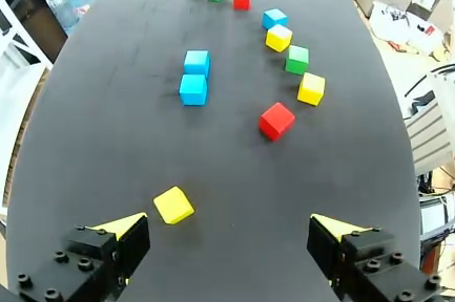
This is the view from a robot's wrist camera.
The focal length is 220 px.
> will need to grip the blue cube @ (192, 84), how wide is it
I need it in millimetres. Answer in JSON.
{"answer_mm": 34}
> depth from camera for the red cube @ (276, 119)
I need it in millimetres. Answer in JSON.
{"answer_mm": 259}
> Which lies at the greater depth: the green cube @ (297, 56) or the yellow cube @ (173, 206)? Answer in JSON.
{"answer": "green cube"}
